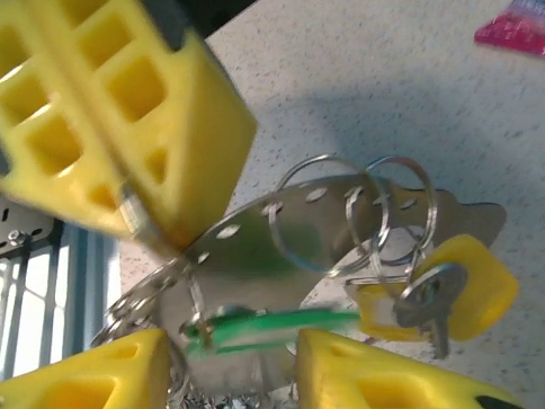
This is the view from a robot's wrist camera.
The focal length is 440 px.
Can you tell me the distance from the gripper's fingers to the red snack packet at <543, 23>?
35.3 cm in a straight line.
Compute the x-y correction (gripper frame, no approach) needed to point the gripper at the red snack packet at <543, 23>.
It's 22.7 cm right and 4.0 cm up in the gripper's frame.
